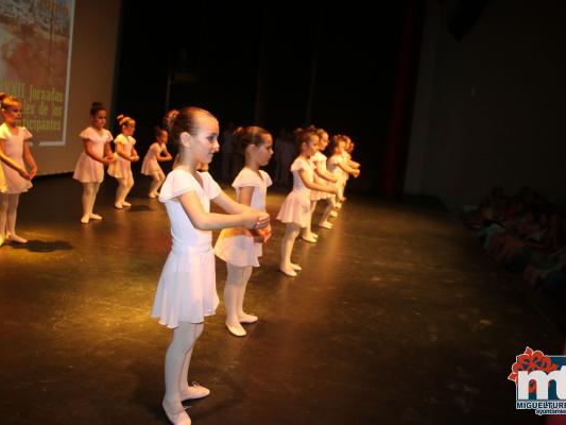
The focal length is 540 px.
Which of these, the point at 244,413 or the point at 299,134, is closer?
the point at 244,413

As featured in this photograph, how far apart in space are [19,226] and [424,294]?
4.12 metres

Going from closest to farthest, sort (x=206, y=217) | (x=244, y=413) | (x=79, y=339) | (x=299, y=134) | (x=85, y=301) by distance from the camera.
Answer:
1. (x=206, y=217)
2. (x=244, y=413)
3. (x=79, y=339)
4. (x=85, y=301)
5. (x=299, y=134)

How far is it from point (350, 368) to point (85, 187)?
4.23 m

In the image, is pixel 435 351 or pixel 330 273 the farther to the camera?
pixel 330 273

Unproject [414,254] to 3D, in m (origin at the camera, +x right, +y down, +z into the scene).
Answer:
(1.51, 0.48, 6.18)

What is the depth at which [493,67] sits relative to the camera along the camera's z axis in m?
11.9

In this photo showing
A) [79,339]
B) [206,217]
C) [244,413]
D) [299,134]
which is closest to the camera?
[206,217]

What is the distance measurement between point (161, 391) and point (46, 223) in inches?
156

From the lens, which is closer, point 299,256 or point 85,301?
point 85,301

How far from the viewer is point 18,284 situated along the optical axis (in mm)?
3788

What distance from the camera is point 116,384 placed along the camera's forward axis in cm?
254

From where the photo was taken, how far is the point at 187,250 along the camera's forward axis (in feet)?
7.11

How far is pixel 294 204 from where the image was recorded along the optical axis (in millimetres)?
4917

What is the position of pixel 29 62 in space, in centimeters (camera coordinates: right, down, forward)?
(-391, -231, 817)

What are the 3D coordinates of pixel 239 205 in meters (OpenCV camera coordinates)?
(-0.19, -0.03, 2.28)

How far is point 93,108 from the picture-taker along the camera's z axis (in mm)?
5721

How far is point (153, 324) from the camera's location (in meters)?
3.32

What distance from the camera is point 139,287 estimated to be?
13.2 ft

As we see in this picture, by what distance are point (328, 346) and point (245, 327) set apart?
1.79 ft

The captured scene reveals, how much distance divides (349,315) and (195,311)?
6.42 feet

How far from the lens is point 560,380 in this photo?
7.38 ft

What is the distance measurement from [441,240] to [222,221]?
5739 millimetres
